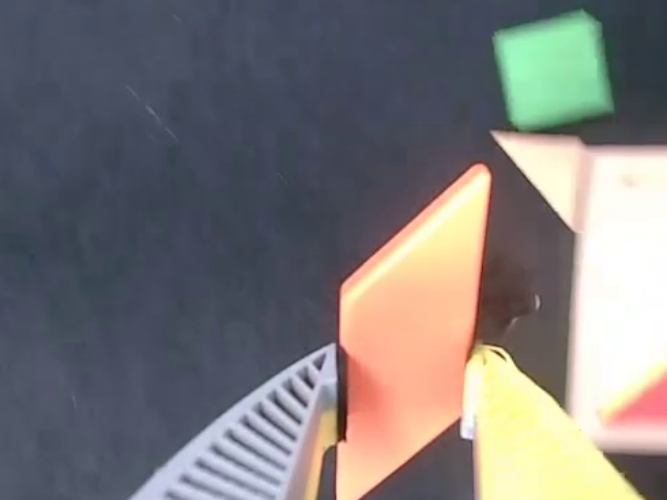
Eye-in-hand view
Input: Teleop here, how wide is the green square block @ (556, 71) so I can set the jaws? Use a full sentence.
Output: The estimated width of the green square block @ (556, 71) is 3.8 cm.
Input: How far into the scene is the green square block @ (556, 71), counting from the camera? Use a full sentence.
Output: The green square block @ (556, 71) lies at roughly 23.0 cm from the camera.
